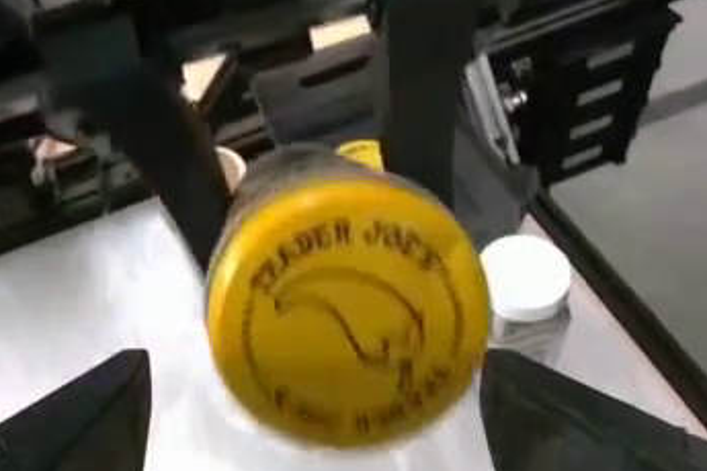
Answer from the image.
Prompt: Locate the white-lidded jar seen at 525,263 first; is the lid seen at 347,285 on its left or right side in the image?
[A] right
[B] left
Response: B

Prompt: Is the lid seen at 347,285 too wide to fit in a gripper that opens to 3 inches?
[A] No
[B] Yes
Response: A

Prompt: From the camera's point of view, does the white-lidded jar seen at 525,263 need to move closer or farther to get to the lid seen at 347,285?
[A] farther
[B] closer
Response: B

